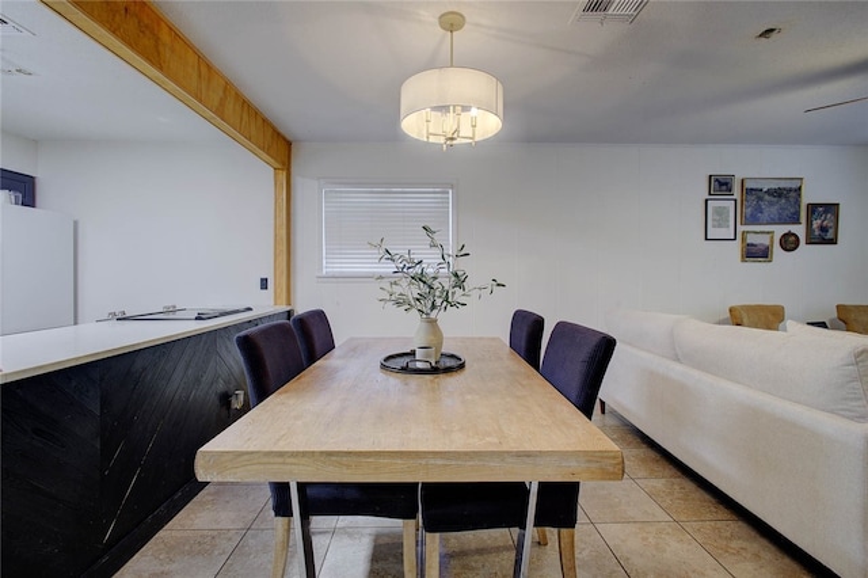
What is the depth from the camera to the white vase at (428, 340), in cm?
177.1
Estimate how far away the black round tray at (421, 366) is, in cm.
178.0
